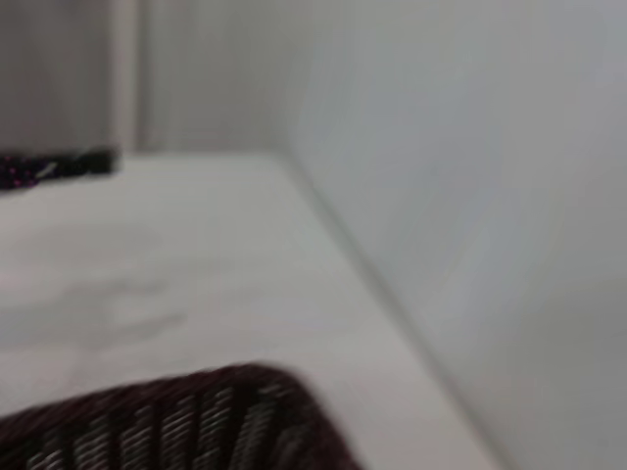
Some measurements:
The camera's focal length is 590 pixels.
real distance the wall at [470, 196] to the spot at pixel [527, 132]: 2.8 in
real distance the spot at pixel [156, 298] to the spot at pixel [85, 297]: 2.3 in
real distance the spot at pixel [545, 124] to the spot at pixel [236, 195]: 15.1 in
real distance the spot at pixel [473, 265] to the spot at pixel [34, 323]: 13.8 in
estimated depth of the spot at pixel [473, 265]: 18.0 in
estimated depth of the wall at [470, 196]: 17.7 in
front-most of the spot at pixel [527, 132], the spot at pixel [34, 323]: The spot at pixel [527, 132]
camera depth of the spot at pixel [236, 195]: 26.8 in
